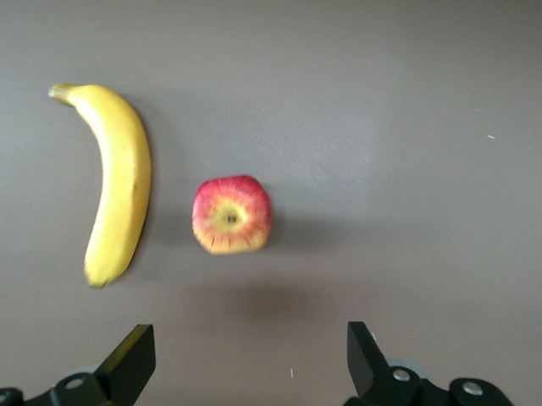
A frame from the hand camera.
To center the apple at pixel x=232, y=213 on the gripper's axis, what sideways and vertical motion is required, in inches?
The sideways and vertical offset from the gripper's axis to the apple at pixel x=232, y=213 is 0.9 inches to the left and 1.9 inches up.

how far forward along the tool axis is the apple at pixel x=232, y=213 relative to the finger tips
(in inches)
Roughly 3.9 inches ahead of the tips.

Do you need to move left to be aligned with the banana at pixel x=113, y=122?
yes

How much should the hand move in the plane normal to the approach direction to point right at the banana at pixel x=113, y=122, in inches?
Go 5.0 inches to the left and 4.9 inches up.

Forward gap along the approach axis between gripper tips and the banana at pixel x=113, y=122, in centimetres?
That'd be 12.8 centimetres.

